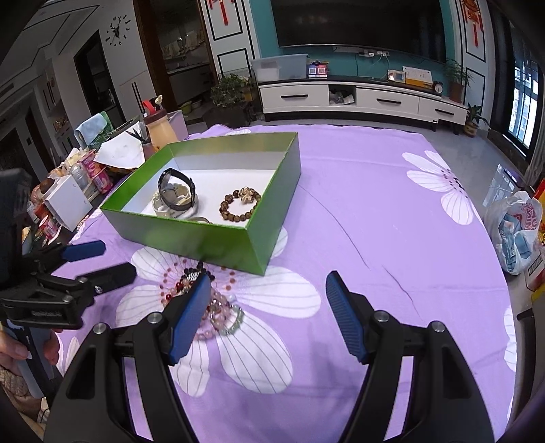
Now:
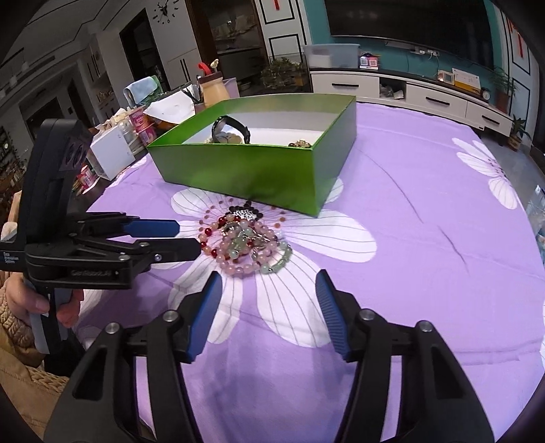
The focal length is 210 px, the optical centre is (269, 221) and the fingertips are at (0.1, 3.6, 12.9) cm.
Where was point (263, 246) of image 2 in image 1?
[219, 309]
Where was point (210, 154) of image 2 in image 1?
[157, 220]
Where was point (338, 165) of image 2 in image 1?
[282, 213]
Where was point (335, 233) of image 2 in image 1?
[281, 292]
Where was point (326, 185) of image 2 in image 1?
[271, 239]
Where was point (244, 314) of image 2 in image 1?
[212, 372]
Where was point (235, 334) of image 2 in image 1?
[209, 388]
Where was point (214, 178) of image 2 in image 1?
[166, 237]
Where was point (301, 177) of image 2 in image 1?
[244, 240]
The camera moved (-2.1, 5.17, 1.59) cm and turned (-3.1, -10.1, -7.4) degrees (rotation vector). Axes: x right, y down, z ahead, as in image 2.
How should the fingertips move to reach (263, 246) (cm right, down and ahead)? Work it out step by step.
Same point in image 1: (219, 309)
Lens distortion: too large to triangulate
Estimated depth ~ 18.5 cm
Right of the camera = (x - centre x) * depth / focal length = (263 - 269) * 18.5 / 210 = -0.5 cm
Down from the camera = (y - centre y) * depth / focal length = (246 - 221) * 18.5 / 210 = 2.2 cm
From the fingertips = (right, down, depth) - fingertips = (-0.5, 2.2, 18.5) - (0.1, 3.6, 12.9) = (-0.6, -1.4, 5.6) cm
Would closing now pinch that exact spot? no
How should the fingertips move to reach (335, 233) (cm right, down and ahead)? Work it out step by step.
Same point in image 1: (281, 292)
Lens distortion: small
Without the rotation = (281, 292) rotated by (3.1, 10.1, 7.4) degrees = (310, 284)
Shift in y = 284 - 233 = 51 px
Pixels from centre = 284 - 221 = 63 px
Depth = (focal length * move down - pixels from centre * move ahead) / shift = (210 * 5.17 - 63 * 1.59) / 51 = (1085.7 - 100.17) / 51 = 985.53 / 51 = 19.3 cm
Right of the camera ~ 6.3 cm
Down from the camera ~ 1.2 cm
From the fingertips = (right, down, depth) - fingertips = (6.3, 1.2, 19.3) - (0.1, 3.6, 12.9) = (6.2, -2.4, 6.4) cm
Would closing now pinch that exact spot? no
